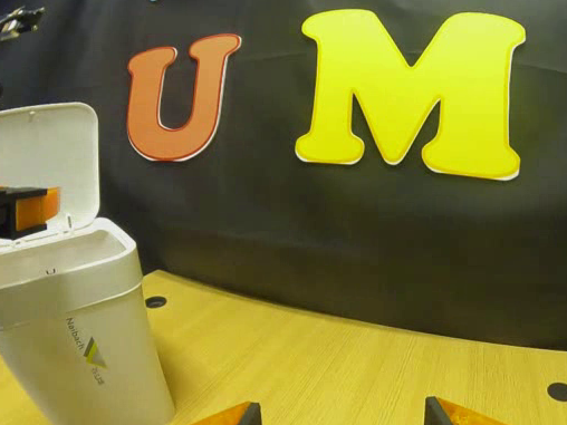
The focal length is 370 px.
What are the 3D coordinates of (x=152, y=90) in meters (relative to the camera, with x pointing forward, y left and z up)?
(0.669, 0.278, 0.287)

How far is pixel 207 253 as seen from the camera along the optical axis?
2.388 feet

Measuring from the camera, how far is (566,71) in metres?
0.358

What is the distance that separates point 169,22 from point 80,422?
77.4 cm

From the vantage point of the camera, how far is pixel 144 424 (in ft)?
1.163

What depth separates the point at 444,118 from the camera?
0.455m

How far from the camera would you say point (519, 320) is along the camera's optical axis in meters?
0.490

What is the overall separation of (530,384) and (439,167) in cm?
43.5

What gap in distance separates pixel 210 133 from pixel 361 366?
0.529 metres

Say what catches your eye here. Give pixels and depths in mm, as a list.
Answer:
- white plastic bin [75, 328]: 284 mm

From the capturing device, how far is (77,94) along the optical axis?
2.202 feet

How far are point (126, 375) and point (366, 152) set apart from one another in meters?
0.467

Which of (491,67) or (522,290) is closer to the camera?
(491,67)

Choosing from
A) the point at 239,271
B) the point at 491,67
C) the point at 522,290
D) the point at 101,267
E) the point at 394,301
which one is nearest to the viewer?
the point at 101,267

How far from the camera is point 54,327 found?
268mm

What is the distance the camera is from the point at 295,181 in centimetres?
58.6

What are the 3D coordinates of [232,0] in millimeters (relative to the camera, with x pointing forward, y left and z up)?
(579, 119, 470)

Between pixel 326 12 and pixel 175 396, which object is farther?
pixel 326 12
